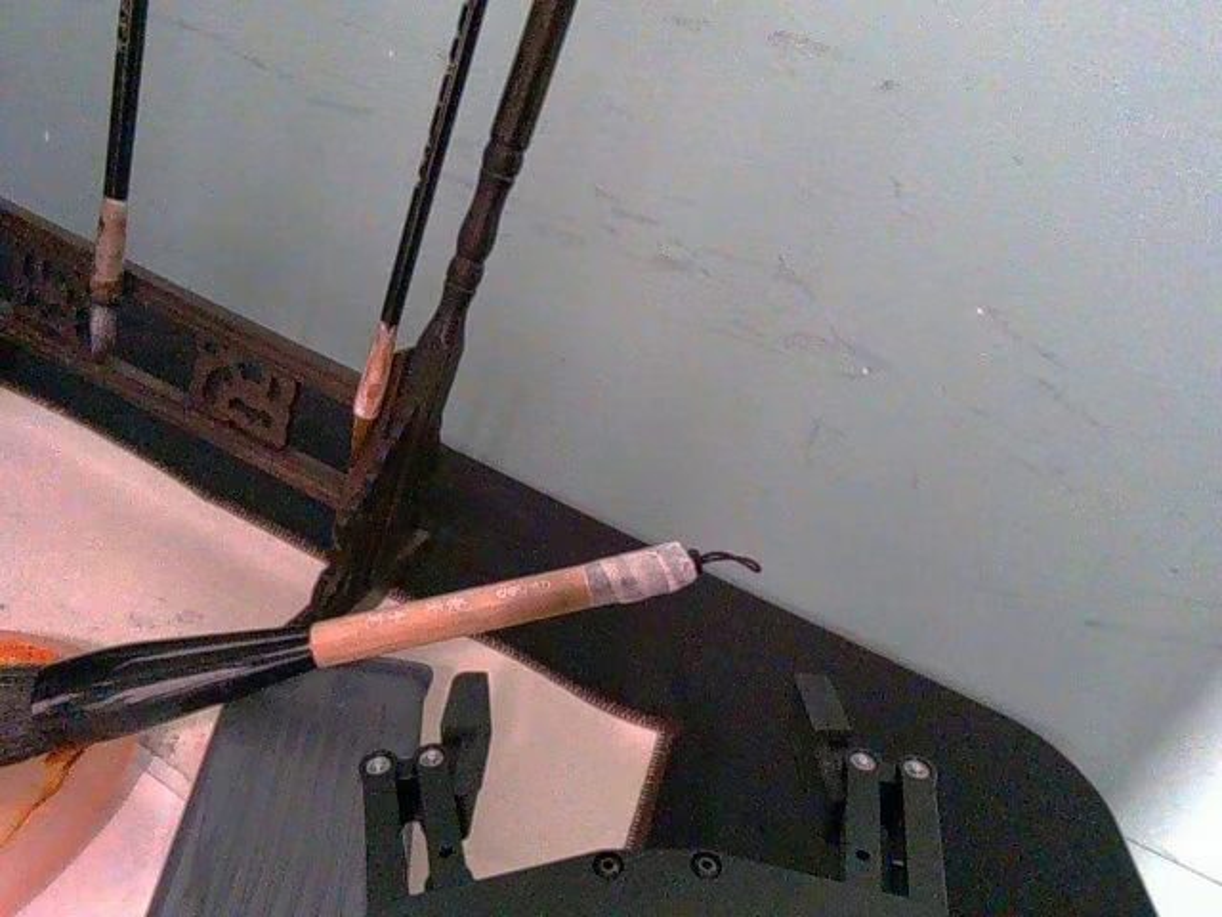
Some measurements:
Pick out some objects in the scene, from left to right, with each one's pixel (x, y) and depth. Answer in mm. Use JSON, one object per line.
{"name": "orange ceramic bowl", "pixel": [50, 810], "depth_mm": 212}
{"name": "beige felt mat", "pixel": [100, 545], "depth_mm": 311}
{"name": "large calligraphy brush", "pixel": [105, 279], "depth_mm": 291}
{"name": "large calligraphy brush", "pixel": [123, 690], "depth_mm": 205}

